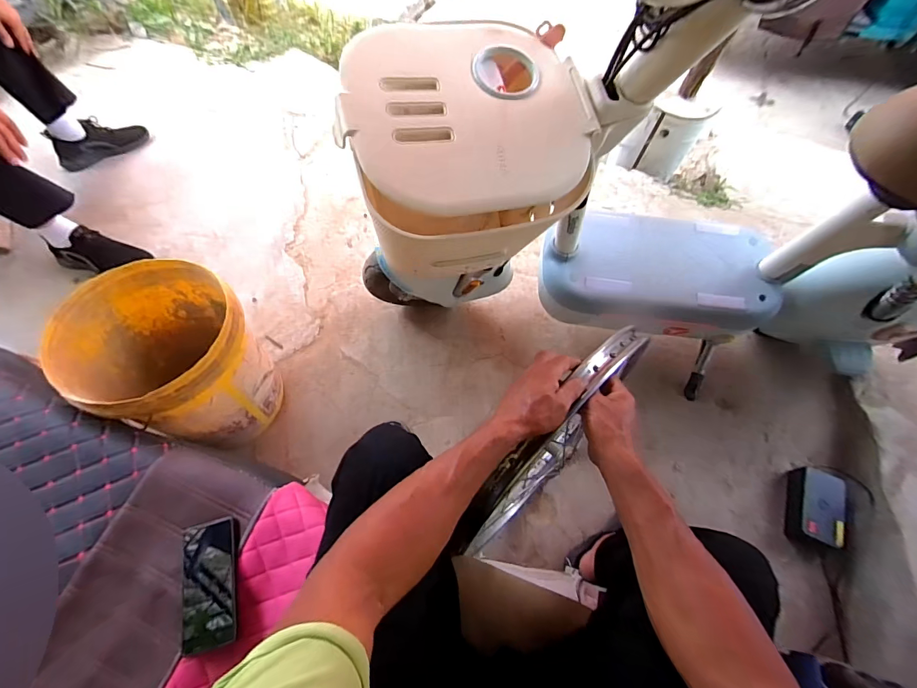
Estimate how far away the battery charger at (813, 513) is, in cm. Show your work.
Endpoints: (815, 467), (815, 546)
Real size ≈ 18.5 cm
Apparent size = 546 − 467 = 79 px
Focal length ≈ 410 px
Depth = focal length × real size / apparent size = 410 × 18.5 / 79 = 96.0 cm
